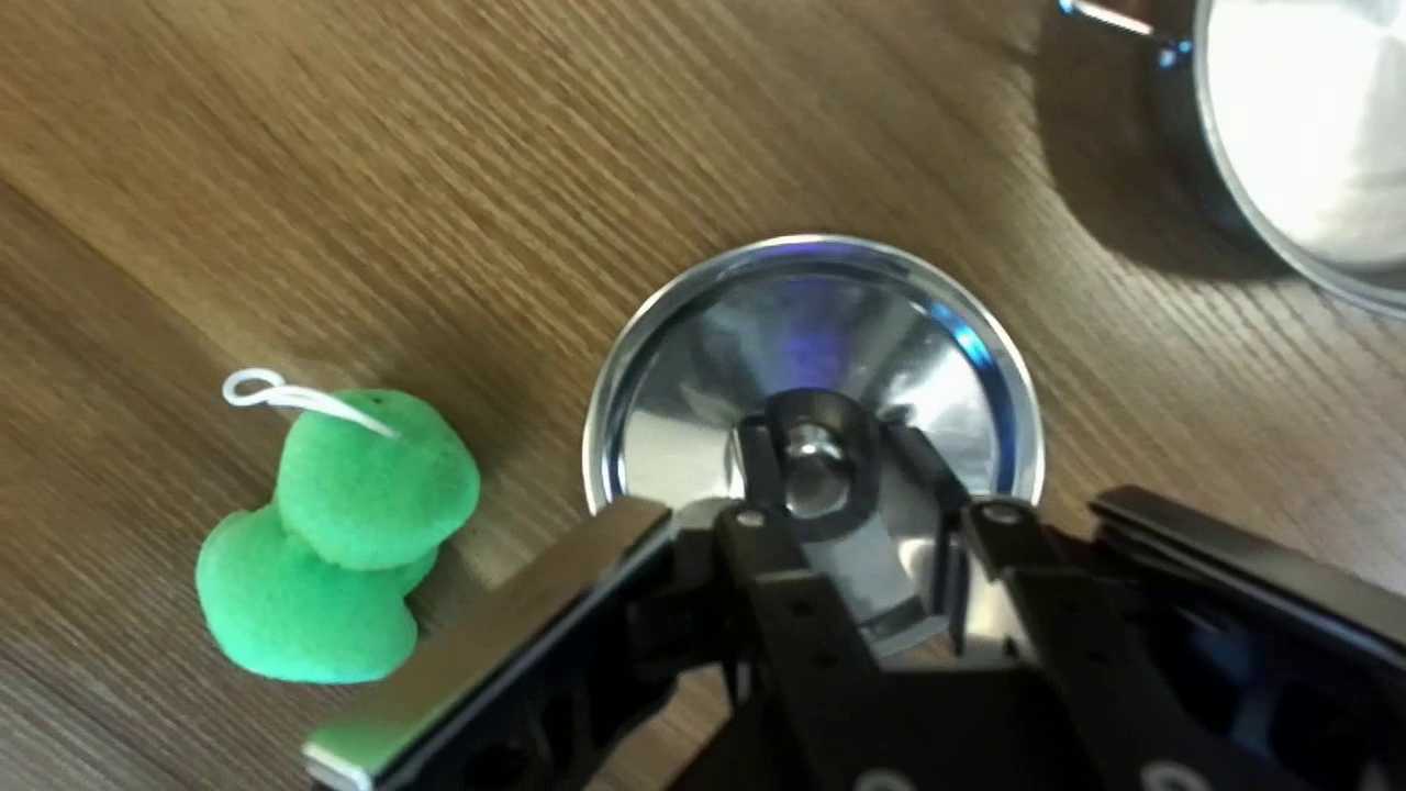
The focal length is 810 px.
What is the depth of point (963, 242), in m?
0.167
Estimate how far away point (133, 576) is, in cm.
19.9
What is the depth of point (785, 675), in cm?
8.8
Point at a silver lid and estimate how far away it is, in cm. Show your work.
Location: (807, 311)
Edges: (599, 376), (1024, 365)
Apparent size = sqrt((1024 - 599)**2 + (376 - 365)**2) = 425 px
True size ~ 8.9 cm
Depth = focal length * true size / apparent size = 810 * 8.9 / 425 = 17.0 cm
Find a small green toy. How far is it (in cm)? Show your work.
Location: (314, 561)
Edges: (313, 682), (359, 390)
Apparent size = sqrt((359 - 313)**2 + (682 - 390)**2) = 296 px
True size ~ 6.3 cm
Depth = focal length * true size / apparent size = 810 * 6.3 / 296 = 17.2 cm
